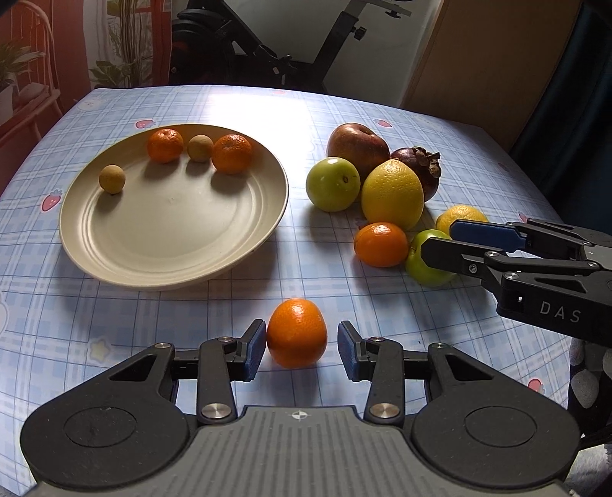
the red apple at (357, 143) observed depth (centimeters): 24
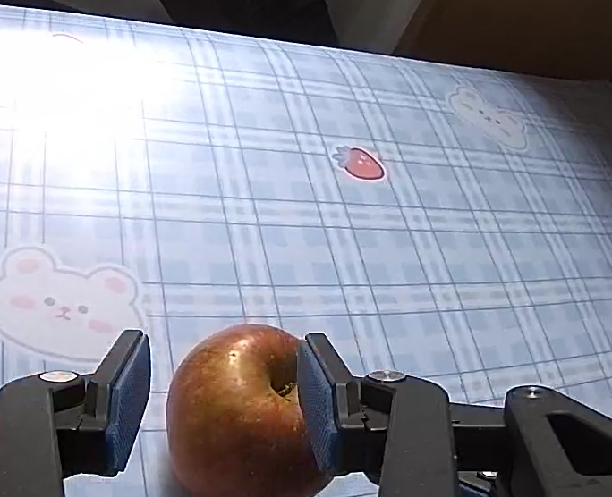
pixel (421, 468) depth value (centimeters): 8
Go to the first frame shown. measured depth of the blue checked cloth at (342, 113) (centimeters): 40
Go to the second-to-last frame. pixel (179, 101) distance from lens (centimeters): 35
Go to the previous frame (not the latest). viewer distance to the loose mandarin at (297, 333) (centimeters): 14
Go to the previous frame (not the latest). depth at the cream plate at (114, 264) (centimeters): 17
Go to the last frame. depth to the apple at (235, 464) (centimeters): 20
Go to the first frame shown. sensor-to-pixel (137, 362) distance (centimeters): 8
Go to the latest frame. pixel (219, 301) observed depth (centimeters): 29
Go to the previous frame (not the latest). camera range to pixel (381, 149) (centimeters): 25
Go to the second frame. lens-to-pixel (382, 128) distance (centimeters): 40
